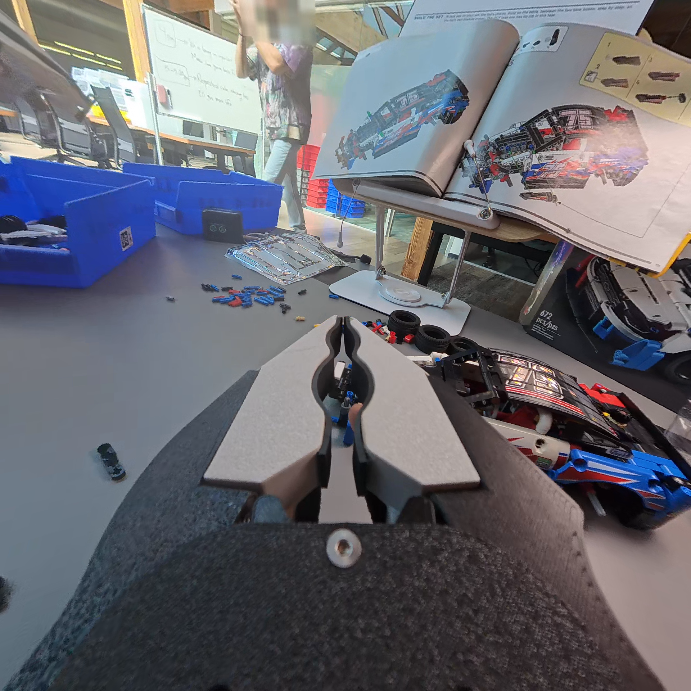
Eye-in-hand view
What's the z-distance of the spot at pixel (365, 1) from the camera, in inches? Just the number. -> 131.5
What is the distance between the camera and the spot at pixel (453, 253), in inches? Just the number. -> 147.8
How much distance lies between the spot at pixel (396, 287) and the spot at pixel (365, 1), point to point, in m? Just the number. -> 4.778
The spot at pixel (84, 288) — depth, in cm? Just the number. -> 36.8
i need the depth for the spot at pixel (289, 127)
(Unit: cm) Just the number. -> 249.3
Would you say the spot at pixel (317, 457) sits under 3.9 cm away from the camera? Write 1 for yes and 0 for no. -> 0
